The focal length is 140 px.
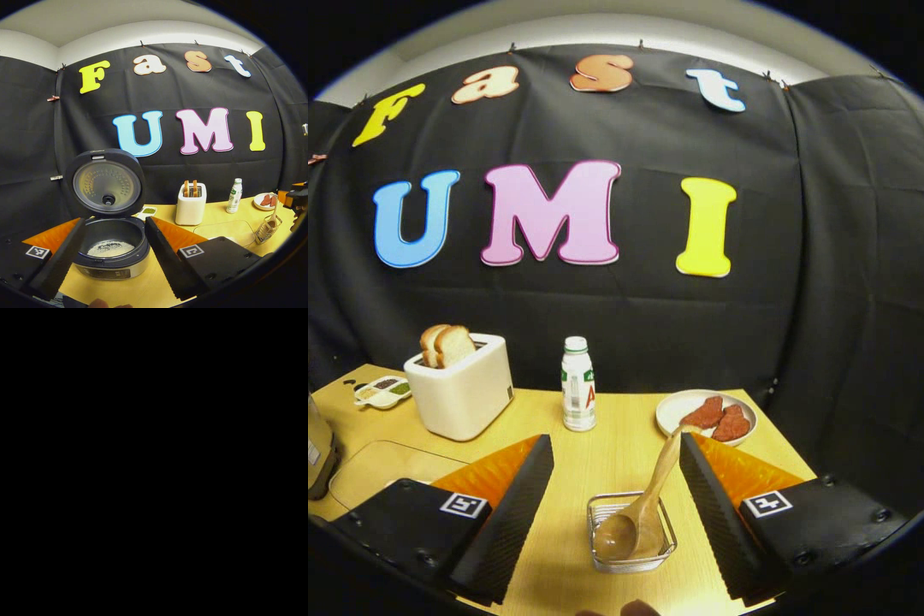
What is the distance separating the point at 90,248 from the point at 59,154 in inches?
33.62

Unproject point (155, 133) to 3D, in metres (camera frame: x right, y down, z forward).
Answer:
(0.013, -0.145, 0.861)

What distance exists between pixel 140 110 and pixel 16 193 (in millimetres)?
1023

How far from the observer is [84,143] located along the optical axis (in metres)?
0.89

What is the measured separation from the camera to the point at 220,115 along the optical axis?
78.2cm

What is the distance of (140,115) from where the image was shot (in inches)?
33.77

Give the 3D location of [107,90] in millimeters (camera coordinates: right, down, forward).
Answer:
(-304, -533, 851)

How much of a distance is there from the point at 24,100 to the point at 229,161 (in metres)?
1.47

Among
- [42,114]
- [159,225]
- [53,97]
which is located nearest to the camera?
[159,225]

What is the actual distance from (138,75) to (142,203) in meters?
0.91

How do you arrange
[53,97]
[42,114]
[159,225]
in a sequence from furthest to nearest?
[53,97] > [42,114] > [159,225]

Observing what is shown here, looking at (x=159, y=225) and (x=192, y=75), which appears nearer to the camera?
(x=159, y=225)

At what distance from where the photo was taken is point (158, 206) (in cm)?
79.2

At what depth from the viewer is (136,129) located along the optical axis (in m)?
0.87

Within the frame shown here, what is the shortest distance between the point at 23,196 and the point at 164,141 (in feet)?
3.29

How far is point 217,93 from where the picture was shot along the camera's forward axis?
76.7 centimetres

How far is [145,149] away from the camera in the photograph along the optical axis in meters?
0.87

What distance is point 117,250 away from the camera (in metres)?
0.34

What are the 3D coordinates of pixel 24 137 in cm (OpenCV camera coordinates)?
(-81.5, -13.3, 58.1)

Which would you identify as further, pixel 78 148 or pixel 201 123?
pixel 78 148

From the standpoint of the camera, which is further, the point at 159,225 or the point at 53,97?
the point at 53,97

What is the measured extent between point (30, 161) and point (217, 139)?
1.23 meters

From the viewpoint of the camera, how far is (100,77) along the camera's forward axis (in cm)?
84.0
